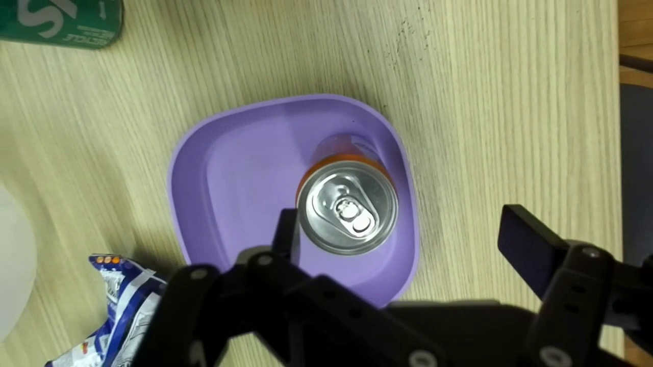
Give the depth of the spot at (x=351, y=214) relative to the camera.
7.9 inches
Give the depth of the tray at (x=247, y=163) relative to the camera.
12.1 inches
Give the depth of the spot at (x=557, y=232) relative to the camera.
12.3 inches
Give the depth of the spot at (x=397, y=311) relative to the camera.
3.7 inches
Give the depth of the spot at (x=177, y=318) relative to the camera.
3.6 inches
Give the depth of the spot at (x=312, y=281) relative to the camera.
3.9 inches
